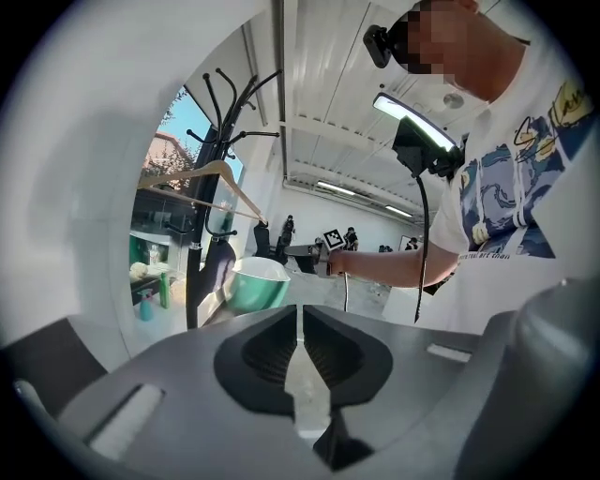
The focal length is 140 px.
Q: What is the depth value of the surface at (405, 237), in meters?
A: 3.56 m or so.
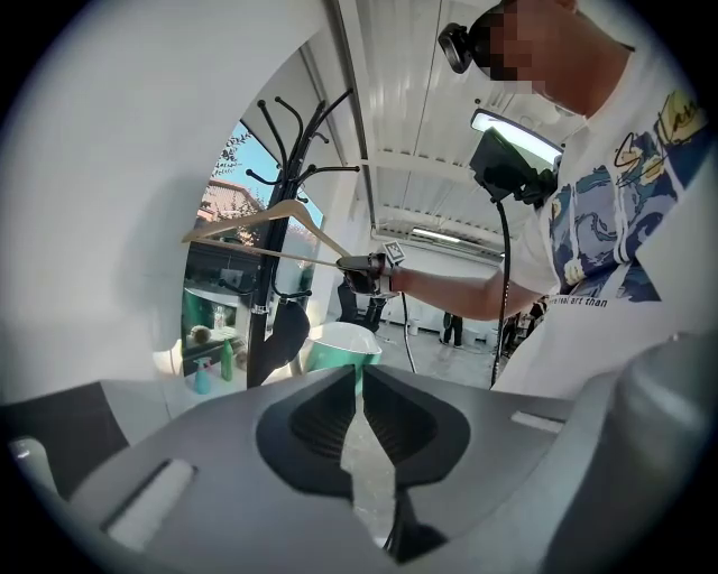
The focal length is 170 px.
Q: What is the depth value of the surface at (485, 195), in meters?
A: 2.06 m or so.
